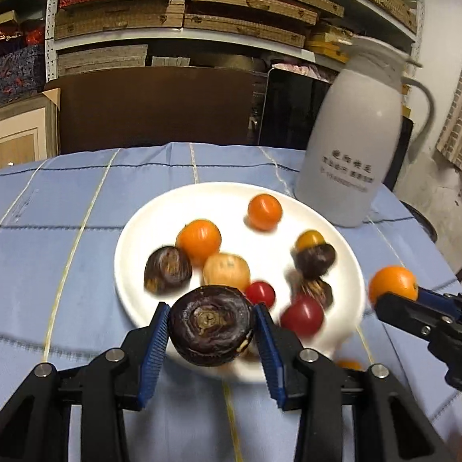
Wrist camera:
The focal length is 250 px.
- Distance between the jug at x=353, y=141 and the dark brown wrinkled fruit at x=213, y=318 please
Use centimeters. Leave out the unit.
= 30.8
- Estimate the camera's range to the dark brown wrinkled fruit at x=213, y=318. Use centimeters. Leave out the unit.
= 10.8
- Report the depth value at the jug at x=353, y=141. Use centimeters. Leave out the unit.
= 27.0
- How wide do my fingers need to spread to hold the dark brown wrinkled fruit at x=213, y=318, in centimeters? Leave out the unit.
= 3.9
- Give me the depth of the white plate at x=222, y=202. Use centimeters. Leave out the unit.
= 32.3
